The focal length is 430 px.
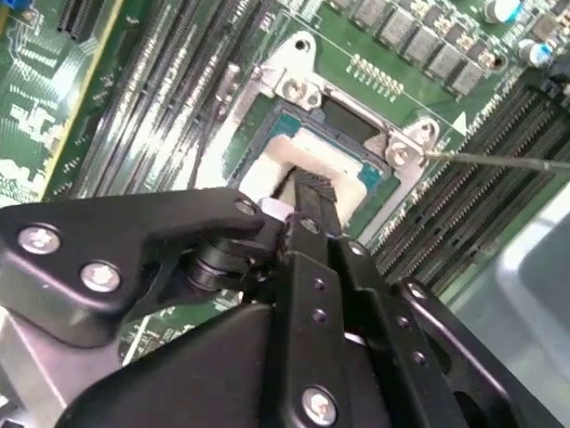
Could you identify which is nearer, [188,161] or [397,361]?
[397,361]

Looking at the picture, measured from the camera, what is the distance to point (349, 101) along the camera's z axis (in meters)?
0.154

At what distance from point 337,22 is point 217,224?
8.6 cm

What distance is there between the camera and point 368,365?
0.294 ft

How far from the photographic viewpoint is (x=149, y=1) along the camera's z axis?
0.446 ft

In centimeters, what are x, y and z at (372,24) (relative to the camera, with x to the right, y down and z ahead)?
(2.9, -6.2, 14.2)

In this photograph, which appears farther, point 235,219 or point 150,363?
point 235,219

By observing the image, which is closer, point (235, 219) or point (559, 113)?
point (235, 219)

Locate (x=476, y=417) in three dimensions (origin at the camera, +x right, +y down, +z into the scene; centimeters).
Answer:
(4.5, 4.8, 10.0)

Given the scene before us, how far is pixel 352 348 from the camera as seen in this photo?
9.3cm

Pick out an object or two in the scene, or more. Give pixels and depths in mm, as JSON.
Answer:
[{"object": "cpu", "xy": [283, 161], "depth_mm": 160}]

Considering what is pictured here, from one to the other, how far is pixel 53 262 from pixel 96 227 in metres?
0.014

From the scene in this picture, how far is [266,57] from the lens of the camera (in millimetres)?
150

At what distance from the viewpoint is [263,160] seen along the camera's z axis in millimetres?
159

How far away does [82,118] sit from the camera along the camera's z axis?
0.433ft

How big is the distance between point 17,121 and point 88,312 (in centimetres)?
12.5

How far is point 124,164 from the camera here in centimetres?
16.4

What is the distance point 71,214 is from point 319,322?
0.172 ft
